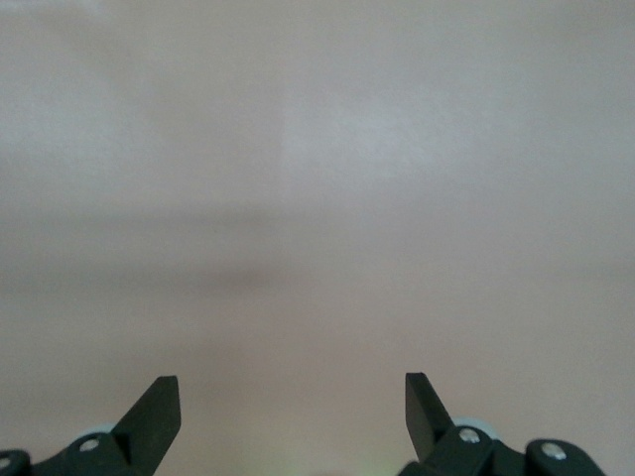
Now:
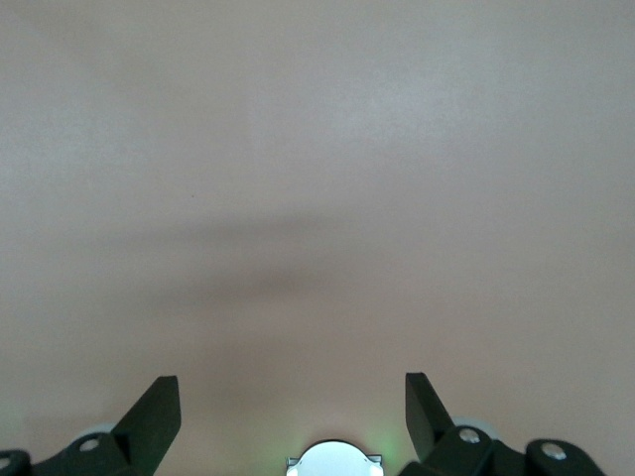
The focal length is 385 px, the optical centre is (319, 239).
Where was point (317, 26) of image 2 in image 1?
[358, 80]
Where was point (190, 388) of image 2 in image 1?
[189, 423]
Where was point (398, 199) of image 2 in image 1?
[418, 252]
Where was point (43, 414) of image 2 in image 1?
[23, 442]
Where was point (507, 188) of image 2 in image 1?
[521, 251]
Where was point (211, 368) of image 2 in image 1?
[213, 404]
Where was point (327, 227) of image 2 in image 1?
[347, 273]
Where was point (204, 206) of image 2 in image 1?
[226, 242]
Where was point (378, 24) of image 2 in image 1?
[417, 85]
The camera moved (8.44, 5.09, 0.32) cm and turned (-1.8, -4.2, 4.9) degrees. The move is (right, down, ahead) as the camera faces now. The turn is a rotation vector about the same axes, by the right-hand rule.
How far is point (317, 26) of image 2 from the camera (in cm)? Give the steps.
Match in image 1: (358, 80)
Lens distortion: small
With the camera's turn undone = (358, 80) rotated by (1.8, 4.2, -4.9) degrees = (373, 60)
Parallax in x = 373 - 317 = 56 px
Pixels from centre = 373 - 319 = 54 px
Depth = (focal length × move right - pixels from centre × move ahead) / parallax = (385 × 8.44 - 54 × 0.32) / 56 = (3249.4 - 17.28) / 56 = 3232.12 / 56 = 57.7 cm
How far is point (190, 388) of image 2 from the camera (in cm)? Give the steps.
Match in image 1: (189, 423)
Lens distortion: small
With the camera's turn undone = (189, 423) rotated by (1.8, 4.2, -4.9) degrees = (236, 414)
Parallax in x = 236 - 190 = 46 px
Pixels from centre = 236 - 319 = -83 px
Depth = (focal length × move right - pixels from centre × move ahead) / parallax = (385 × 8.44 - (-83) × 0.32) / 46 = (3249.4 - (-26.56)) / 46 = 3275.96 / 46 = 71.2 cm
